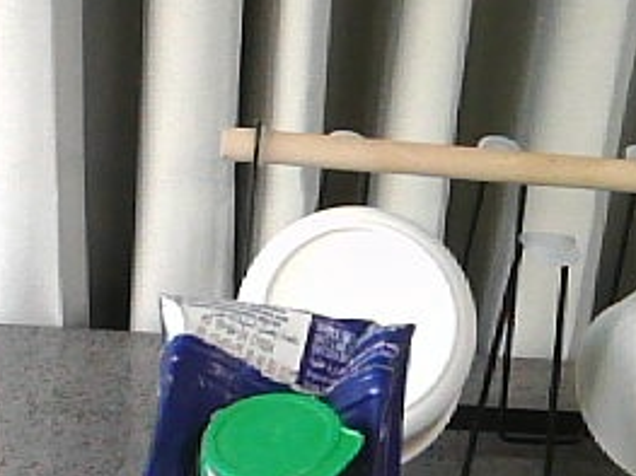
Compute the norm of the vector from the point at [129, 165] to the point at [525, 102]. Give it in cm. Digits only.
21.9
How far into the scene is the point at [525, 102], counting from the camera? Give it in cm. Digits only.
62.4
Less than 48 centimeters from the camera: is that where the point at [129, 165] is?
No
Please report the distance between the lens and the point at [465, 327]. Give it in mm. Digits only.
416
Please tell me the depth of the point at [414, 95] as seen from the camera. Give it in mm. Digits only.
600
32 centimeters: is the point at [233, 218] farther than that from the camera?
Yes
